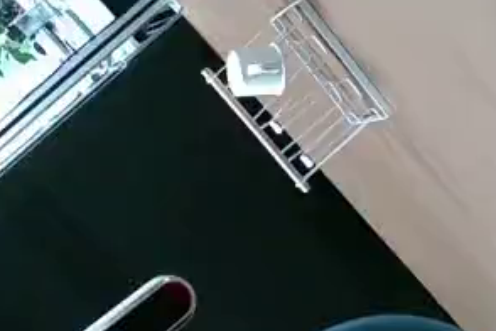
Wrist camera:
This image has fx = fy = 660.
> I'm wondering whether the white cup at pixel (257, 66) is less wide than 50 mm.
Nope.
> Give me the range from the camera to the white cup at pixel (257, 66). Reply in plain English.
That's 962 mm.
